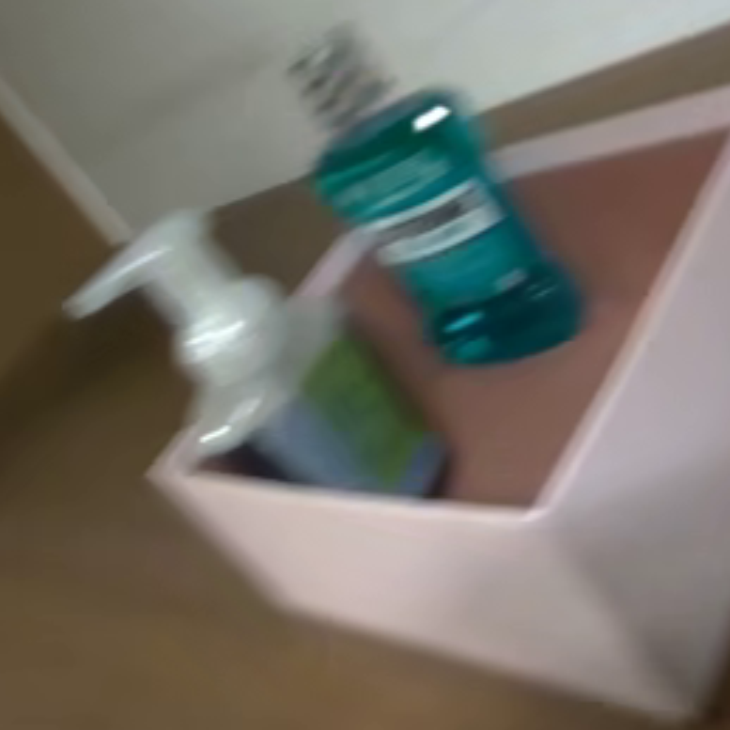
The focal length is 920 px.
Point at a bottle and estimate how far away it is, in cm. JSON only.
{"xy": [404, 178], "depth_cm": 39.0}
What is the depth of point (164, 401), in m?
0.66
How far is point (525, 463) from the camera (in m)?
0.38
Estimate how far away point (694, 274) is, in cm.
26.1
